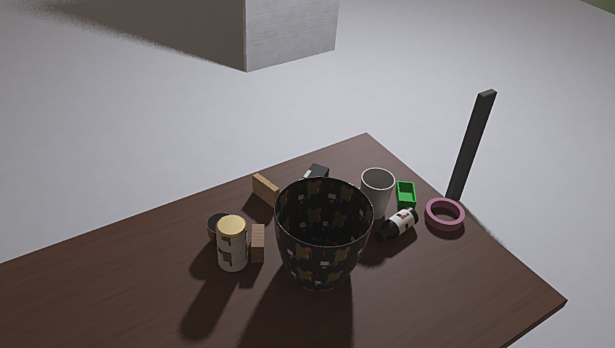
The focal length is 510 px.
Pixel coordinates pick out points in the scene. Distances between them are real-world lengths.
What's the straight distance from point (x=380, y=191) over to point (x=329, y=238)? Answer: 17 cm
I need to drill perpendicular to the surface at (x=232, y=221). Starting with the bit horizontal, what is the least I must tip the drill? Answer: 90°
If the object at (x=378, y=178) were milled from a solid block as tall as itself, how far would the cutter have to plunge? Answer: 11 cm
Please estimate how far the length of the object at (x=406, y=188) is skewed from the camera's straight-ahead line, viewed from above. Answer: 1°
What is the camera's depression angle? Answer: 40°
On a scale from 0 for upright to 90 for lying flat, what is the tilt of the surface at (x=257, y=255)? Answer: 0°
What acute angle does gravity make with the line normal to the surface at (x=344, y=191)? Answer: 87°
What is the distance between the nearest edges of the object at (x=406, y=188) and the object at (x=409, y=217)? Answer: 4 cm
